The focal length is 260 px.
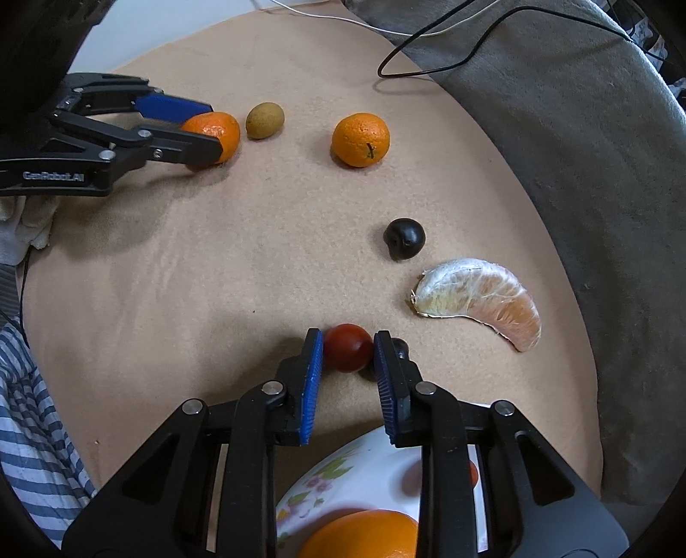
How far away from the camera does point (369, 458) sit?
0.106m

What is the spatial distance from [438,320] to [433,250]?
1.72 inches

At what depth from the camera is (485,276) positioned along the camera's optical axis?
0.138m

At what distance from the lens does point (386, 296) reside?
0.148 metres

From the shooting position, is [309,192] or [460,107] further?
[460,107]

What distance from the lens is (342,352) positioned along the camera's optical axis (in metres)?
0.118

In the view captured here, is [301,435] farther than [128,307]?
No

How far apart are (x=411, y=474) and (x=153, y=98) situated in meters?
0.286

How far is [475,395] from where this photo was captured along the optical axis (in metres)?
0.144

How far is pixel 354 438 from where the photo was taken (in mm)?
125

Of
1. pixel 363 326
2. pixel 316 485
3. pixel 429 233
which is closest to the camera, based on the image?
pixel 316 485

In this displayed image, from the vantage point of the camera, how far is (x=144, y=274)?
121 millimetres

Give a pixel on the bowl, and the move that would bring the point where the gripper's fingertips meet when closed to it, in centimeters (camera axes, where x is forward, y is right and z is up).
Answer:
[377, 477], offset (-1.5, 1.7, -7.9)

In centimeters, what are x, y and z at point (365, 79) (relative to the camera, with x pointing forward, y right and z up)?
(19.2, 1.8, 17.1)

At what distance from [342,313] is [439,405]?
81 mm

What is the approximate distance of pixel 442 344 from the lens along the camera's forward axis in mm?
147

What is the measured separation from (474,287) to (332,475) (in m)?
0.127

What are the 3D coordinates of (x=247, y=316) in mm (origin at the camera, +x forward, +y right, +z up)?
(130, -51, -24)
